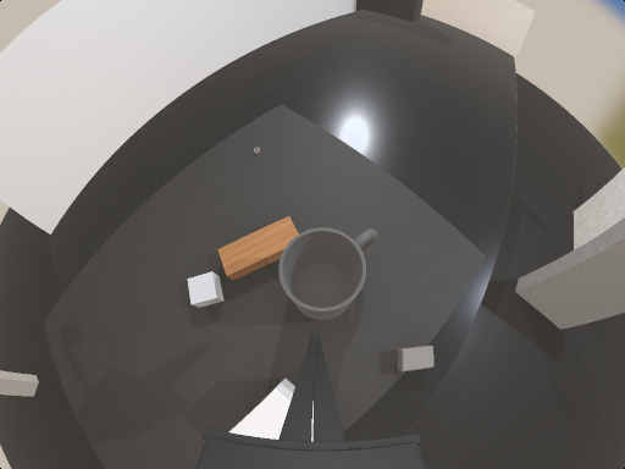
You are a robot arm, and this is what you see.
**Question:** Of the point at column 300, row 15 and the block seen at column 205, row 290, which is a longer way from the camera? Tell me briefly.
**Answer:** The more distant is the point at column 300, row 15.

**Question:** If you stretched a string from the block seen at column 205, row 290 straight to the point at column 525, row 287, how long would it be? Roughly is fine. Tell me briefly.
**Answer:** Roughly 143 cm.

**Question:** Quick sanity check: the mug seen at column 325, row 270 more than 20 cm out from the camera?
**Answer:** yes

